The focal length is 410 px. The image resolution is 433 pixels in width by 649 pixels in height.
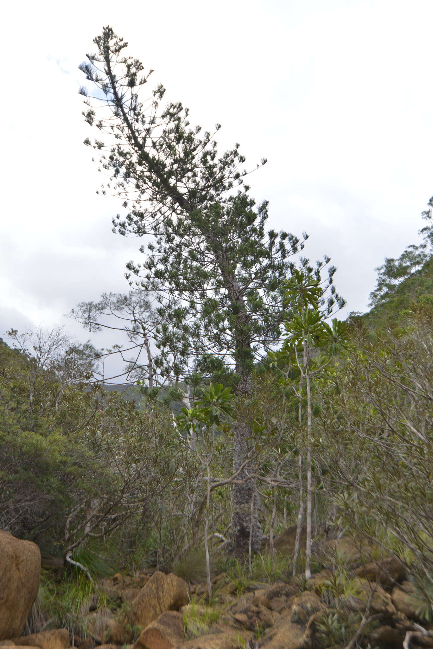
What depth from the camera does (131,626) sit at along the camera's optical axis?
3.79 m

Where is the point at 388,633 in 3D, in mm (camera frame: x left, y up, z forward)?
(-1124, -2019, 2689)

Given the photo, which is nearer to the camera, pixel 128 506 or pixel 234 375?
pixel 128 506

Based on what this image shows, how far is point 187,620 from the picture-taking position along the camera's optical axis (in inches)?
142

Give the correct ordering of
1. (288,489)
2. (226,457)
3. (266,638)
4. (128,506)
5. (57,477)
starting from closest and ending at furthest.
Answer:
1. (266,638)
2. (57,477)
3. (128,506)
4. (288,489)
5. (226,457)

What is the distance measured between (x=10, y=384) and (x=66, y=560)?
2503 mm

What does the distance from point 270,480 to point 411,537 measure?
248cm

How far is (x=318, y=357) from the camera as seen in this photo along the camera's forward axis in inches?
237

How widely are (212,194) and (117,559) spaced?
736cm

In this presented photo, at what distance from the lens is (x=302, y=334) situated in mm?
5953

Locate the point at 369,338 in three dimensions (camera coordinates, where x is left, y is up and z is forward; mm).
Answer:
(-1600, -144, 4297)

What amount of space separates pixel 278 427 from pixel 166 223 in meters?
5.12

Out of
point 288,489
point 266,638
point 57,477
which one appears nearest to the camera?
point 266,638

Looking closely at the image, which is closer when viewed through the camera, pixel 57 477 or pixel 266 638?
pixel 266 638

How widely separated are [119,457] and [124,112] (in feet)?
24.0

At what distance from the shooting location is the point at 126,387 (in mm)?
11109

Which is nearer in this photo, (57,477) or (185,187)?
(57,477)

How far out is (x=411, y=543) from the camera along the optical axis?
2.90 meters

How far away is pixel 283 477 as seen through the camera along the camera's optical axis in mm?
5695

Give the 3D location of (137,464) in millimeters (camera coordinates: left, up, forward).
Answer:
(1039, -1850, 5445)

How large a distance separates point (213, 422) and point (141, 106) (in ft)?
23.0

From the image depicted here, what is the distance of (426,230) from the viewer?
109ft

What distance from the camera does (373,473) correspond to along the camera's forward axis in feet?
9.61
